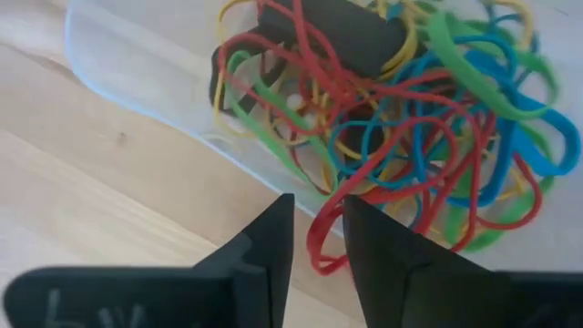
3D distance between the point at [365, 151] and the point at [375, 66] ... 3.5 centimetres
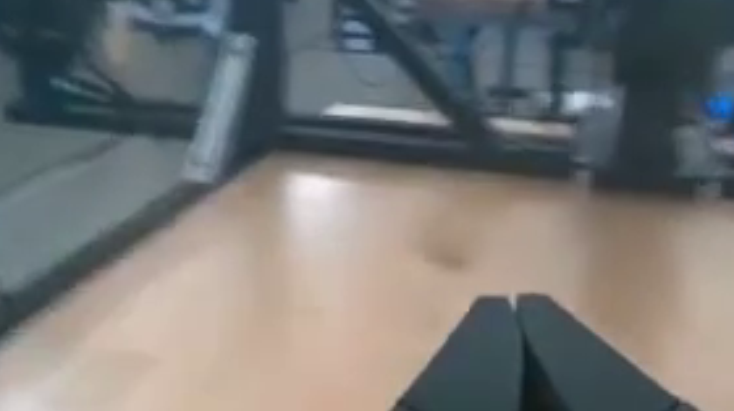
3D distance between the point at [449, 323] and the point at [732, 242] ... 25.9 centimetres
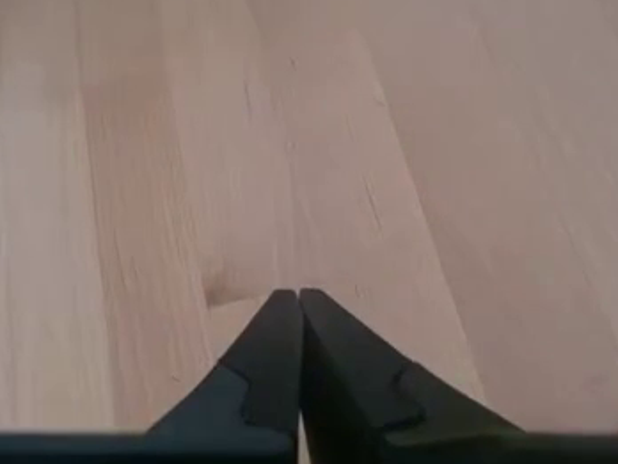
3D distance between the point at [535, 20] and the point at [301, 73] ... 10.1 centimetres
